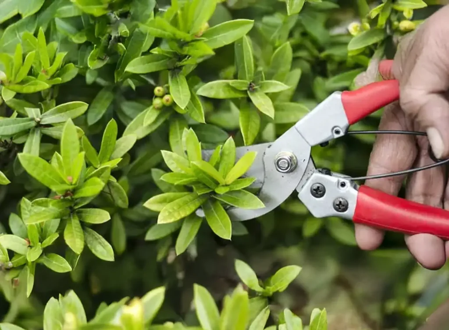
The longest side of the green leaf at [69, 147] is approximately 3 cm.
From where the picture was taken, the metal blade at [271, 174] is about 36 cm away.
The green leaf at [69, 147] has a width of 1 cm.
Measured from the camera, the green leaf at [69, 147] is 31 cm away.
